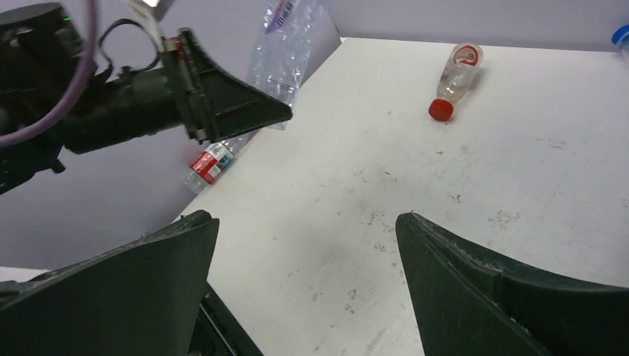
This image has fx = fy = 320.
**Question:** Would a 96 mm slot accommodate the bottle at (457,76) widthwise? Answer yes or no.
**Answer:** Yes.

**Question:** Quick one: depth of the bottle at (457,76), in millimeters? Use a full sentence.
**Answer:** The z-distance from the camera to the bottle at (457,76) is 560 mm.

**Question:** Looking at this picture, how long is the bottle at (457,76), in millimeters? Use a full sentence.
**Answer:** Based on the photo, the length of the bottle at (457,76) is estimated at 150 mm.

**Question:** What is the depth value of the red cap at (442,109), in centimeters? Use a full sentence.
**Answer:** The camera sees the red cap at (442,109) at a depth of 55.8 cm.

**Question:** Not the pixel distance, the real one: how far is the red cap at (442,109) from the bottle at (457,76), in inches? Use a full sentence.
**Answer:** The actual distance between the red cap at (442,109) and the bottle at (457,76) is close to 2.6 in.

